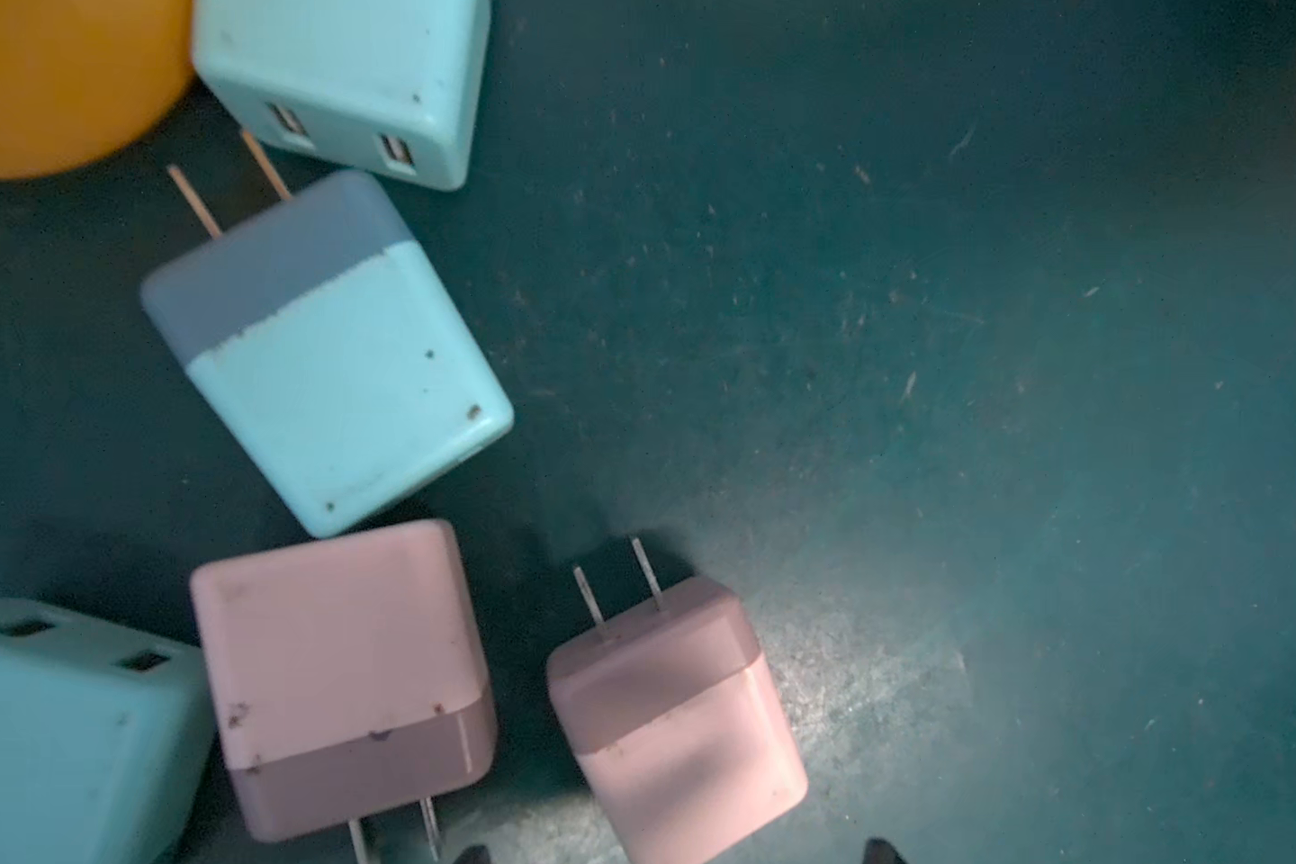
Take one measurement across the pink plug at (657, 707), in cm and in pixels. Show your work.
Real span ~ 3.9 cm
Edges: (572, 753), (763, 650)
Span in the image = sqrt((763 - 572)**2 + (753 - 650)**2) = 217 px
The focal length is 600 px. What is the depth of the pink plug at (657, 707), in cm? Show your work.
Distance = focal length * real span / span in the image = 600 * 3.9 / 217 = 10.8 cm
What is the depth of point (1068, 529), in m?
0.162
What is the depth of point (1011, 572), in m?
0.159
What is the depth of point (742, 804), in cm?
11.9
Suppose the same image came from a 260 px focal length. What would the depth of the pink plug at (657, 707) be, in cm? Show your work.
Distance = focal length * real span / span in the image = 260 * 3.9 / 217 = 4.7 cm
